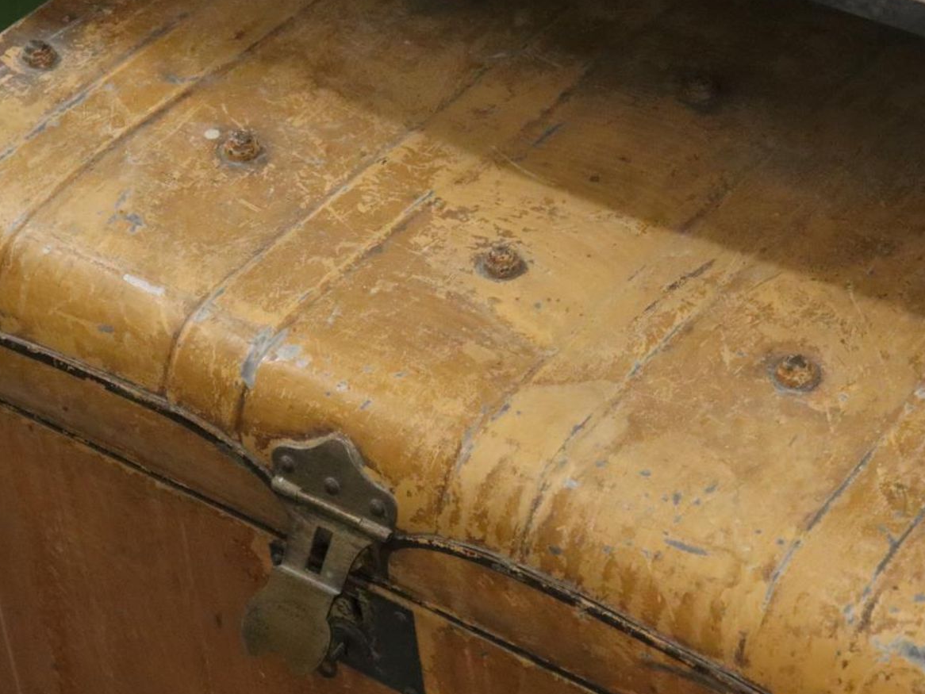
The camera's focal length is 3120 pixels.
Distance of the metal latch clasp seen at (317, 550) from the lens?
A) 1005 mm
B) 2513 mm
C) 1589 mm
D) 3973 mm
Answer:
C) 1589 mm
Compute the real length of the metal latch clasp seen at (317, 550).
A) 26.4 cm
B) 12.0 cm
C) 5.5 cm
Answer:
B) 12.0 cm
